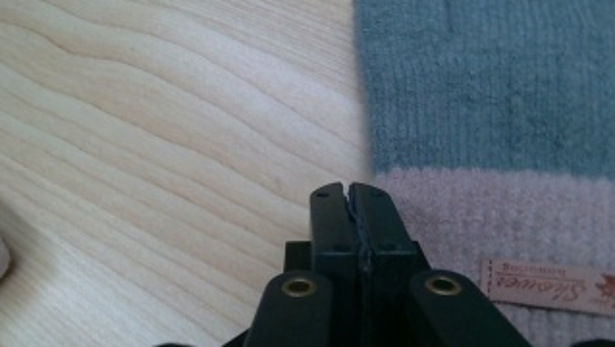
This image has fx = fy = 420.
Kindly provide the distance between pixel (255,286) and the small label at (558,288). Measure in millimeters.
Straight line: 77 mm.
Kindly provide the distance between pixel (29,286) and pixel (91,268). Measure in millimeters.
Straight line: 20 mm.
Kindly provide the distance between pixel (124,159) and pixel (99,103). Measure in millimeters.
Straight line: 25 mm.
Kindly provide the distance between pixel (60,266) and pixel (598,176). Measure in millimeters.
Straight line: 162 mm.
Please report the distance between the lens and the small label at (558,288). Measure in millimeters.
It's roughly 87 mm from the lens.
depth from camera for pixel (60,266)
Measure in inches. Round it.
5 in from the camera.
